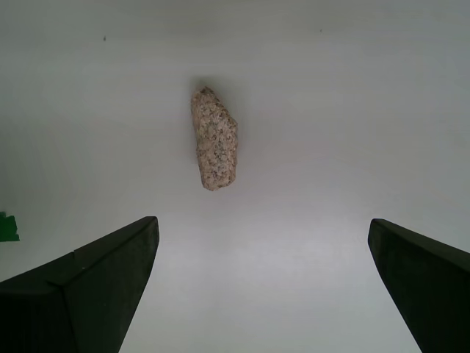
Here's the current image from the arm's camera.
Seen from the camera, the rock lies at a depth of 18.7 cm.
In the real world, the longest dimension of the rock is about 6.7 cm.
